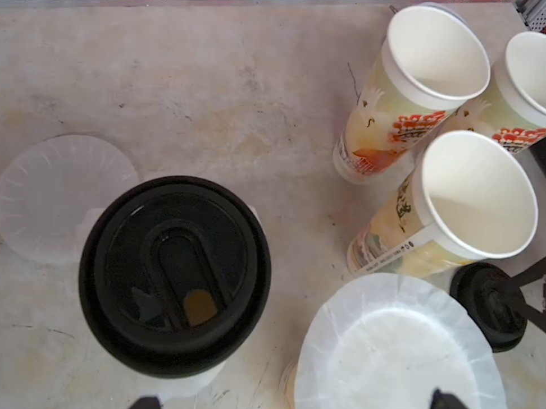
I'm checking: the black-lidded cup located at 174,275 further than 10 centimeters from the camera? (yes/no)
yes
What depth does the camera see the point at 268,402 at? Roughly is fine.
33 centimeters.
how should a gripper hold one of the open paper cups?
gently around the sides, without squeezing hard
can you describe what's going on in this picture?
a worn, stained pale surface is seen from above with several paper cups on it. one cup on the left has a black lid, three printed cups on the right are open, and another near the bottom has a white, translucent-looking cover. there's also a flat translucent disc on the left and a small black object on the right.
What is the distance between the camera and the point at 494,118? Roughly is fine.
The camera is 33 centimeters from the point at 494,118.
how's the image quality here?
it's a bit soft and grainy, but the main objects are easy to make out.
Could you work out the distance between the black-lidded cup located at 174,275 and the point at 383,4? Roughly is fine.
~55 centimeters
